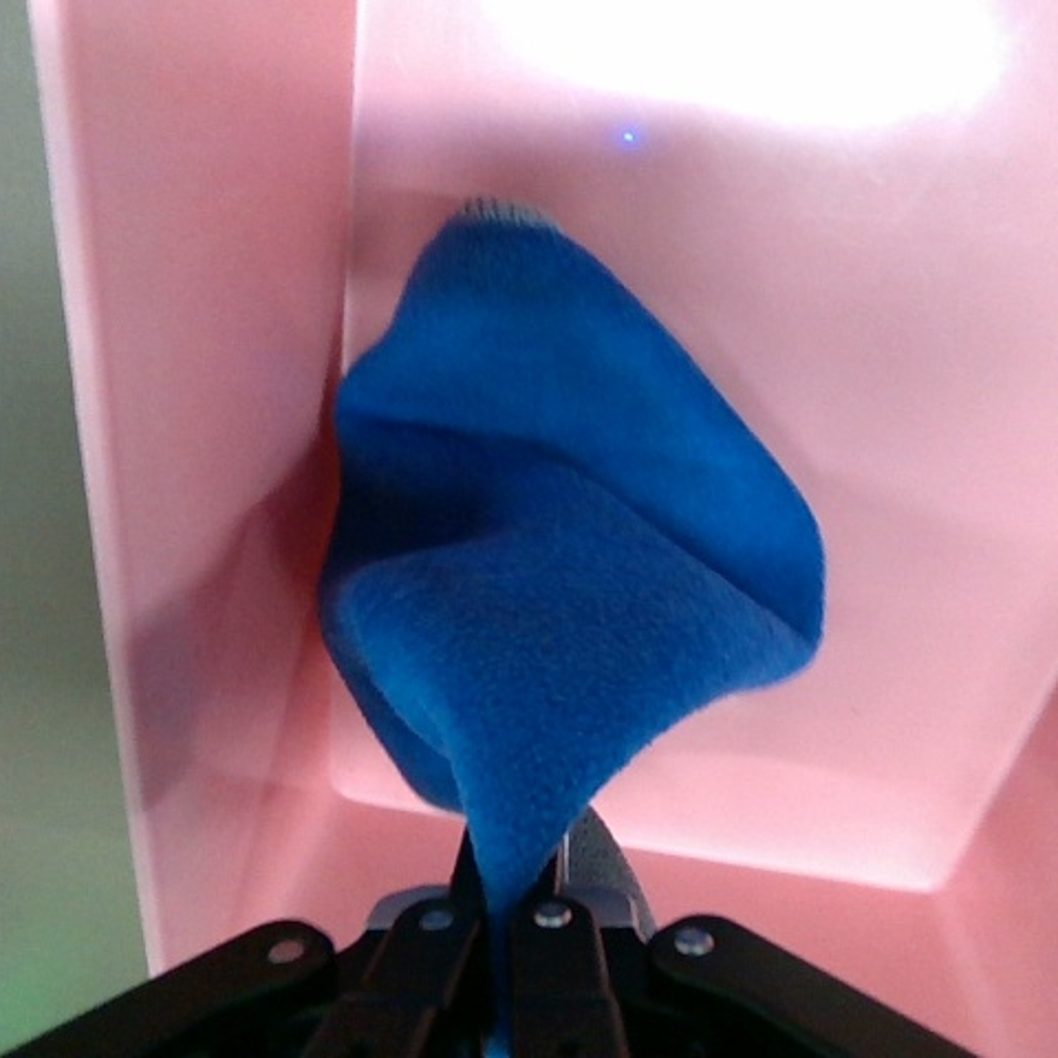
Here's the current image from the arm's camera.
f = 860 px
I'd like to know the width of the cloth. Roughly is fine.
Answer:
109 mm
